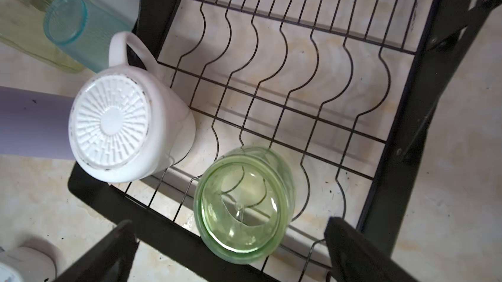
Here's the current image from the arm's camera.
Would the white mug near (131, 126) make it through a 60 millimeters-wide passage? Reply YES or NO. NO
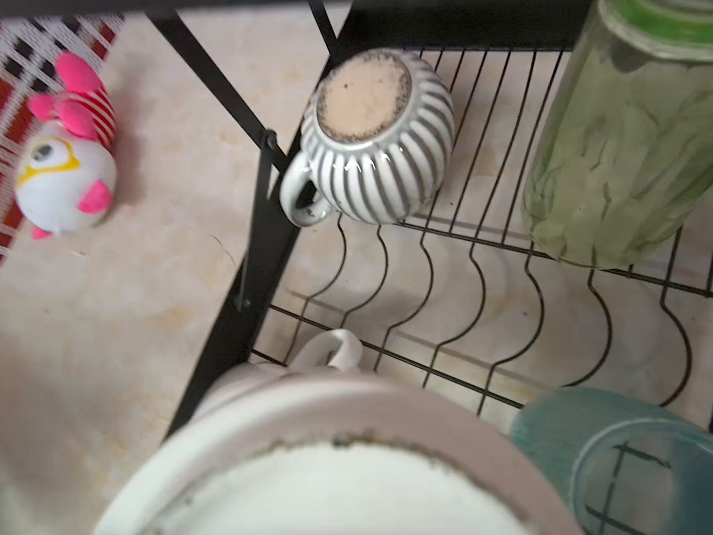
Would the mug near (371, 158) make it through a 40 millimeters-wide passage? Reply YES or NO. NO
